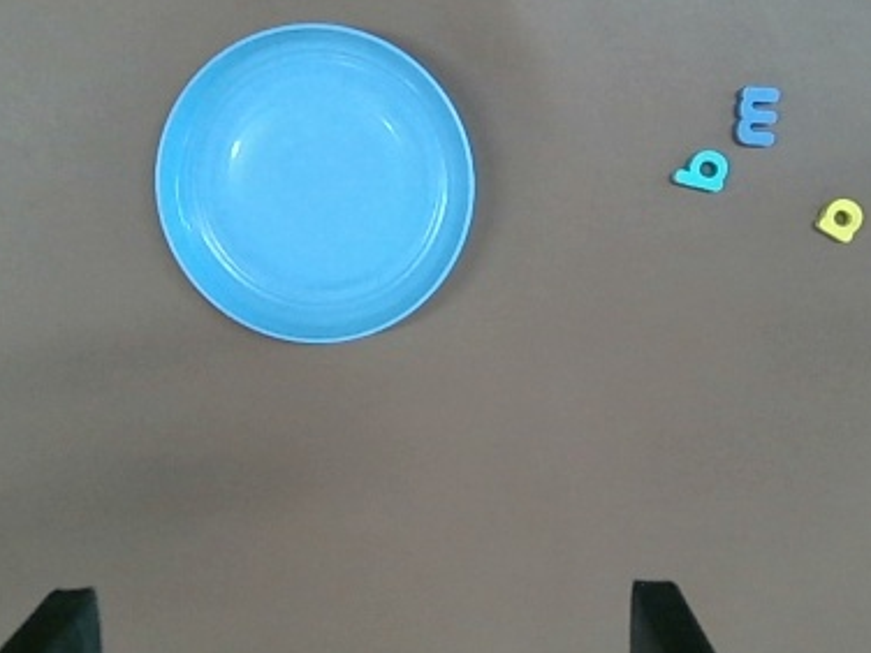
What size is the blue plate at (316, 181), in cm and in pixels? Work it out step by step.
True size ≈ 19.9 cm
Edges: (243, 39), (387, 327)
Size in the image = sqrt((387 - 243)^2 + (327 - 39)^2) = 322 px
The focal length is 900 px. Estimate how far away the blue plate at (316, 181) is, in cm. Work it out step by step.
Distance from the camera = focal length * true size / size in the image = 900 * 19.9 / 322 = 55.6 cm
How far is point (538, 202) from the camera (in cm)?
58.1
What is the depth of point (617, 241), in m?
0.585
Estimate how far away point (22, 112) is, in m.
0.572
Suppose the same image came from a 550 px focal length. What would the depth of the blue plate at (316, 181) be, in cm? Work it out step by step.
Distance from the camera = focal length * true size / size in the image = 550 * 19.9 / 322 = 34.0 cm
